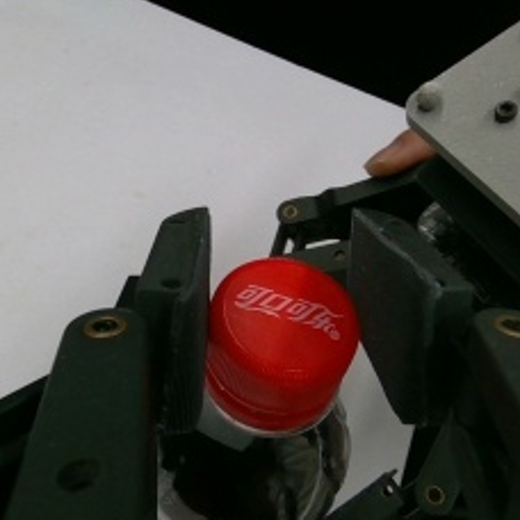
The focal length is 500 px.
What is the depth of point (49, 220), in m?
0.325
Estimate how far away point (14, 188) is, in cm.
33.5
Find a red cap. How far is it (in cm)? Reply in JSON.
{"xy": [283, 331], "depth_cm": 10.5}
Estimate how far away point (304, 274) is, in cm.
11.1
